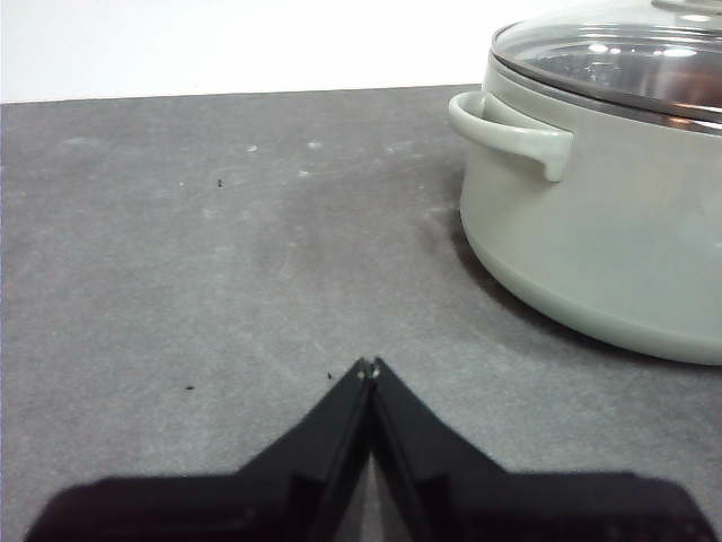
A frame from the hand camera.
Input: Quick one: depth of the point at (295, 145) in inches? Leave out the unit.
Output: 21.4
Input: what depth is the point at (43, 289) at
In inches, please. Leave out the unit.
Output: 13.1
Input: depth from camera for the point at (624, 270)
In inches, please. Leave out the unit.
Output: 9.5
